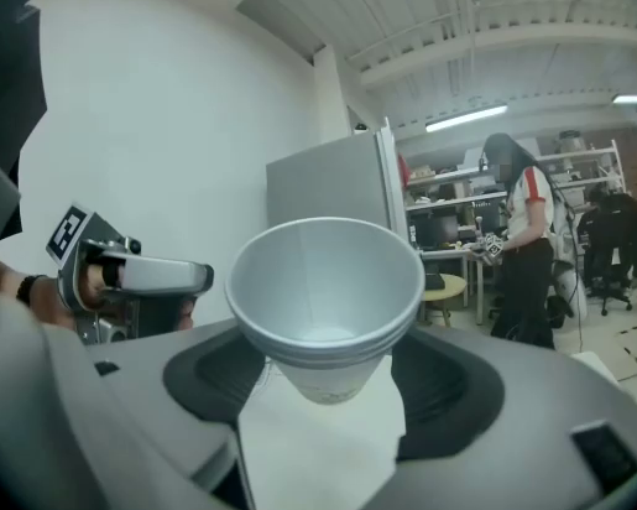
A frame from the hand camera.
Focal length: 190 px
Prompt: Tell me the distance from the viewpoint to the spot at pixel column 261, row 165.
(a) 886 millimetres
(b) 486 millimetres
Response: (a) 886 millimetres

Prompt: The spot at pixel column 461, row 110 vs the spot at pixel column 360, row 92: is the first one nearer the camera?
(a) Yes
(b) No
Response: (b) No

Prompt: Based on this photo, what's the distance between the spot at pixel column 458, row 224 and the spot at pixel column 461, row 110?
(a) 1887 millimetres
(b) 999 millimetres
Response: (a) 1887 millimetres

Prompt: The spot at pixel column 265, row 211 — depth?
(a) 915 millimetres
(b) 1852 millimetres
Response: (a) 915 millimetres

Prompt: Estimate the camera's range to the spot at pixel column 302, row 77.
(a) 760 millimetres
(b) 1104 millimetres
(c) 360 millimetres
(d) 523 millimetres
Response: (b) 1104 millimetres

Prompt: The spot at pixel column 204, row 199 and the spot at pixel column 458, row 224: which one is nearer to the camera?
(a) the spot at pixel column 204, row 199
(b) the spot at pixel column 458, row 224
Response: (a) the spot at pixel column 204, row 199

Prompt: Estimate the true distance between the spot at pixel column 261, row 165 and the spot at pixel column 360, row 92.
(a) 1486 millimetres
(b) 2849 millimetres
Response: (a) 1486 millimetres

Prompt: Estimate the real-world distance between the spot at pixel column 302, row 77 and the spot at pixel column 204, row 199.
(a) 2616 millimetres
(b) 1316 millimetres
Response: (b) 1316 millimetres

